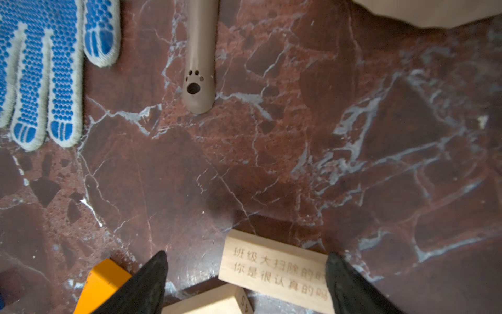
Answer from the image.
### If the orange block at (x=107, y=277) switched sides relative to the gripper, would it end up on the camera's left?
no

### Would you need to add to the orange block at (x=107, y=277)'s x-coordinate to reach the centre's x?
yes

